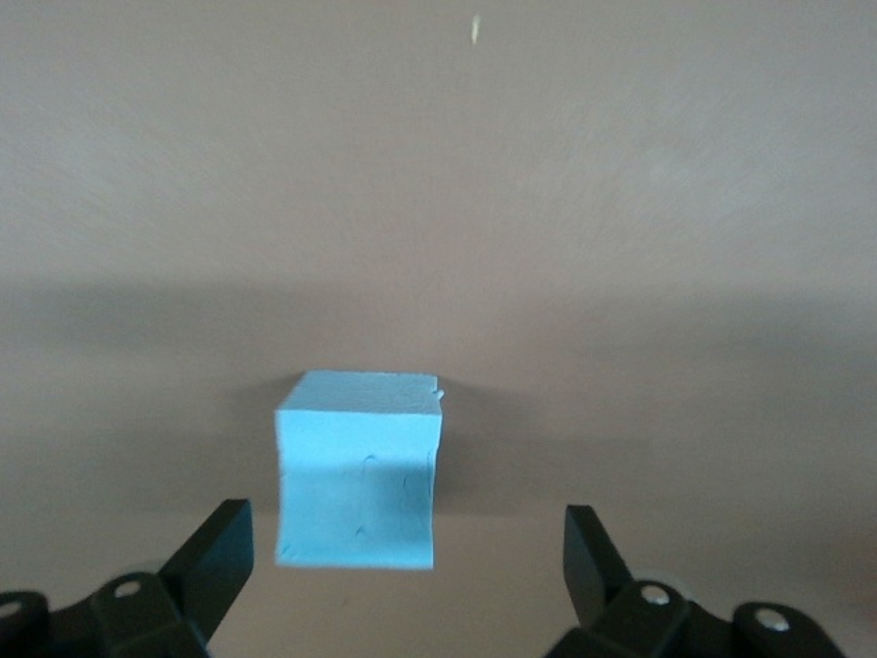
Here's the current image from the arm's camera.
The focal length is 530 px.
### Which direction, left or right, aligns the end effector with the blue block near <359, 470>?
left

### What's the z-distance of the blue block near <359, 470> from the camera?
7.6 inches

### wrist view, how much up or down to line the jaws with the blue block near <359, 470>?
0.4 inches up

